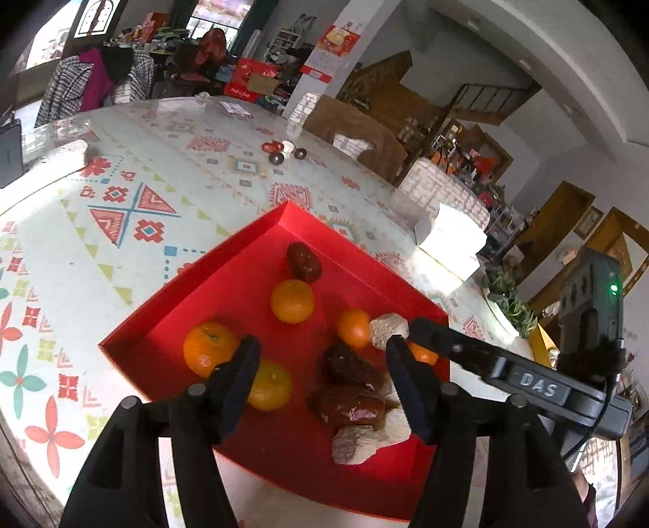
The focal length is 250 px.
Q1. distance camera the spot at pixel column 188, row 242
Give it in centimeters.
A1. The spot at pixel column 188, row 242 sits about 20.8 cm away.

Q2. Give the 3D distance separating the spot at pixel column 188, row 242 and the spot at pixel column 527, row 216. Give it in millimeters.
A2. ~4554 mm

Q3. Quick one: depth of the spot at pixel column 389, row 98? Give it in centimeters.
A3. 316.1 cm, roughly.

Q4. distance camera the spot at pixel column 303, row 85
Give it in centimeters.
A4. I'd estimate 204.2 cm.

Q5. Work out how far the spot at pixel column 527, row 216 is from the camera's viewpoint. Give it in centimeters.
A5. It's about 301.4 cm away.

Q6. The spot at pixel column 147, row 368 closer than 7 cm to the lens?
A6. Nope

